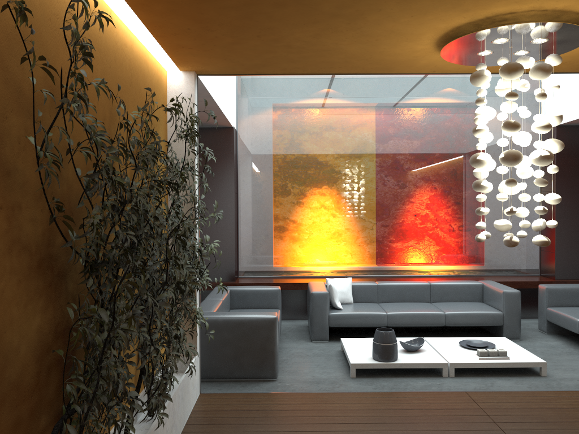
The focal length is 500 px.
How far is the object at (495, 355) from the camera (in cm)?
529.8
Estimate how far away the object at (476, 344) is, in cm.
574.8
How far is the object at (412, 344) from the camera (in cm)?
559.8
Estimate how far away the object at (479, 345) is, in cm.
574.8
